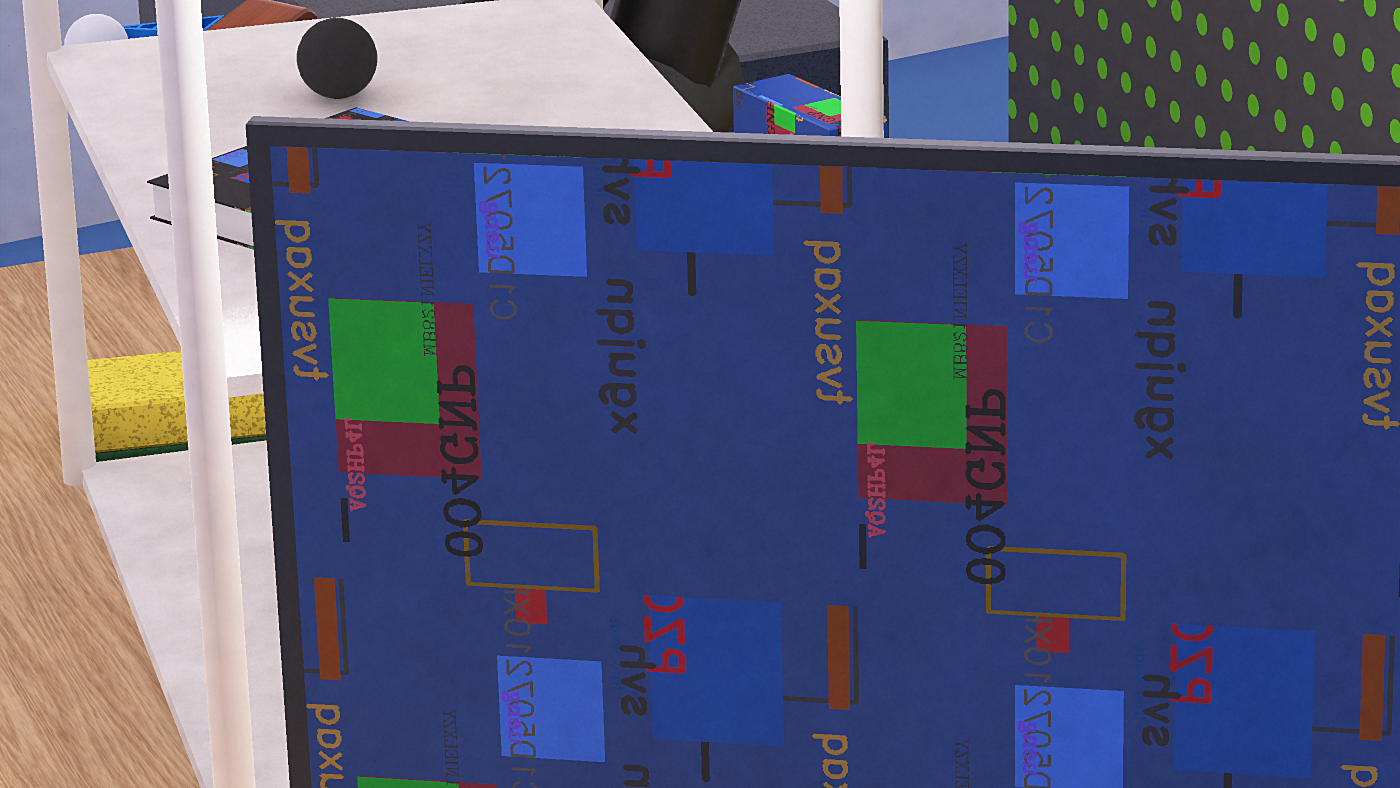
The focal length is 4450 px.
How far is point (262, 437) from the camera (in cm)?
241.3
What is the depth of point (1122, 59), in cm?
277.1
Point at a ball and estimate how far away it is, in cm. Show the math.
Pixel: (336, 58)
Endpoints: (308, 29), (364, 86)
Span in the image = sqrt((364 - 308)^2 + (86 - 29)^2) = 80 px
True span: about 3.9 cm
Distance = focal length * true span / span in the image = 4450 * 3.9 / 80 = 216.9 cm
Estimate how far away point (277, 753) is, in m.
2.048
